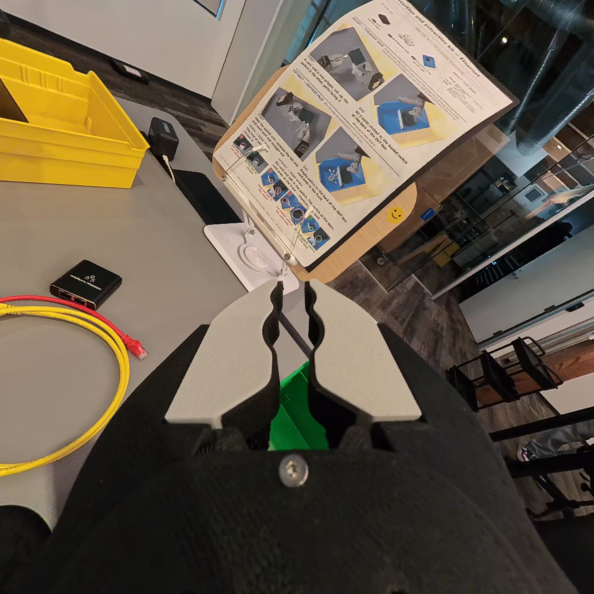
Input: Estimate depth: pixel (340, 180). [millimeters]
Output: Somewhere near 407 mm.
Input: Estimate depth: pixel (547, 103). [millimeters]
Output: Somewhere near 3849 mm.
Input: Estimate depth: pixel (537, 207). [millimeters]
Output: Somewhere near 3528 mm.
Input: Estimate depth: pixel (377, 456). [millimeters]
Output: Somewhere near 52 mm.
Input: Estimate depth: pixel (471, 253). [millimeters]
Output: Somewhere near 4223 mm.
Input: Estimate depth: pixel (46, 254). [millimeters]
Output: Somewhere near 340 mm.
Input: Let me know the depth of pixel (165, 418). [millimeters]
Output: Looks like 64 mm.
